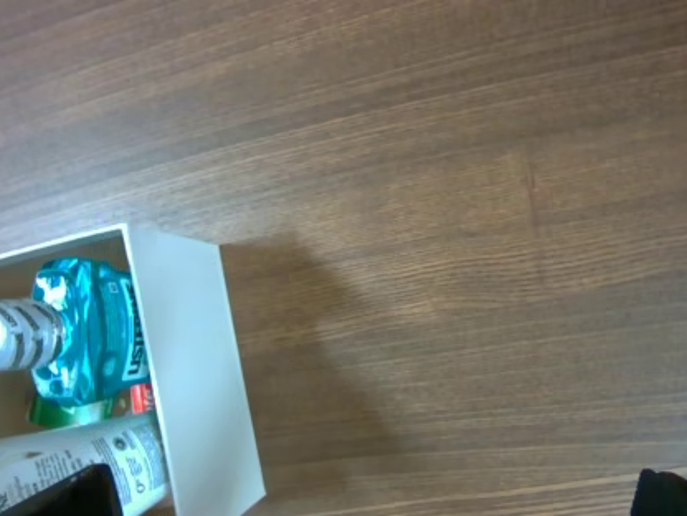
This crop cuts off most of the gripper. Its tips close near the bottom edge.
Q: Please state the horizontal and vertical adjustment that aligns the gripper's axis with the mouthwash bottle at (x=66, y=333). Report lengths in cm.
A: Move 15.6 cm to the left and 5.1 cm down.
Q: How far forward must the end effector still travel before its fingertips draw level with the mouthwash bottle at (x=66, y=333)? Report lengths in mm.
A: The mouthwash bottle at (x=66, y=333) is 152 mm ahead.
